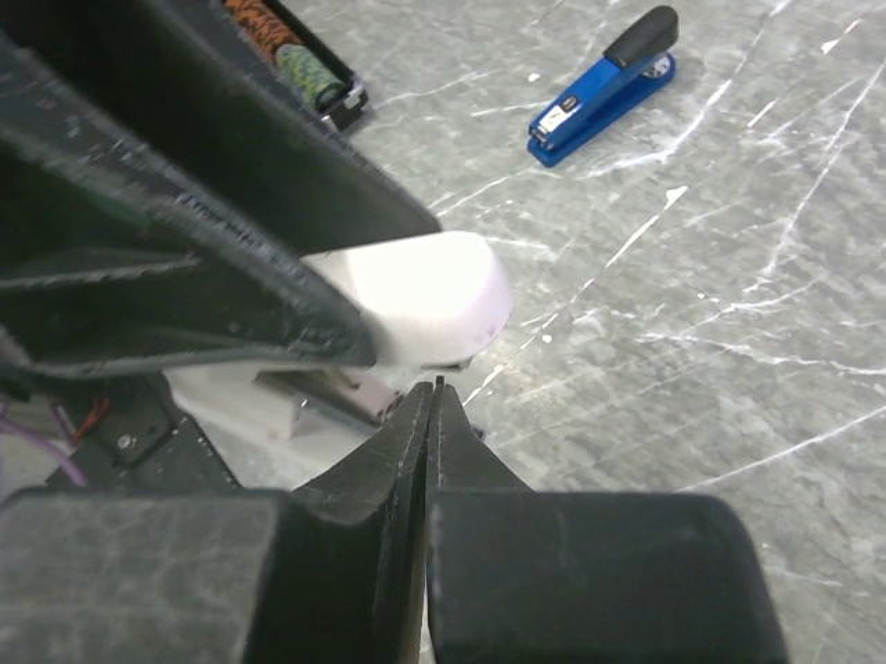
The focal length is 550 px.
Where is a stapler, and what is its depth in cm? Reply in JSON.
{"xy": [634, 68], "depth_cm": 43.9}
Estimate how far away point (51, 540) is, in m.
0.032
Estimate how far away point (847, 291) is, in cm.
39.6
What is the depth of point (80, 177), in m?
0.091
